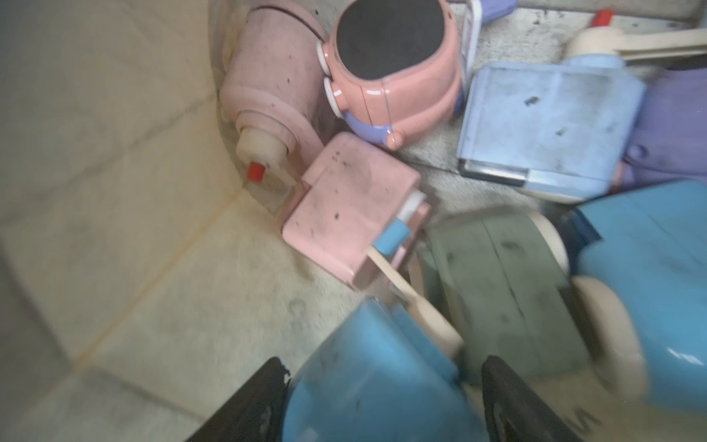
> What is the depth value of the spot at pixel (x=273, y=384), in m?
Roughly 0.081 m
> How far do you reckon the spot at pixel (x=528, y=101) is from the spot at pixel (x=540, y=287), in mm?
Roughly 92 mm
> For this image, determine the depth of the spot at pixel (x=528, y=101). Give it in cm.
Roughly 13.4 cm
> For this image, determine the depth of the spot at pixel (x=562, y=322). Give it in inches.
Roughly 4.3 in
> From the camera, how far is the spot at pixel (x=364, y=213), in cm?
Roughly 14.6 cm
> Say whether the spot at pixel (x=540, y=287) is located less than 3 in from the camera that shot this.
No
